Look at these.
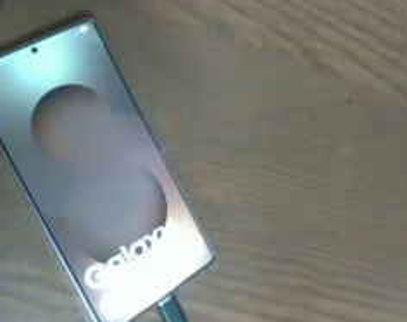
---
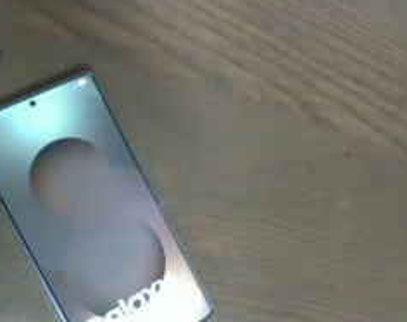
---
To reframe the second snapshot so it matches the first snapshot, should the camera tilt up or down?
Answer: down
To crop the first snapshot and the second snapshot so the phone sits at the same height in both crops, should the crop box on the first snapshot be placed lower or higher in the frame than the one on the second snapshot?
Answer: higher
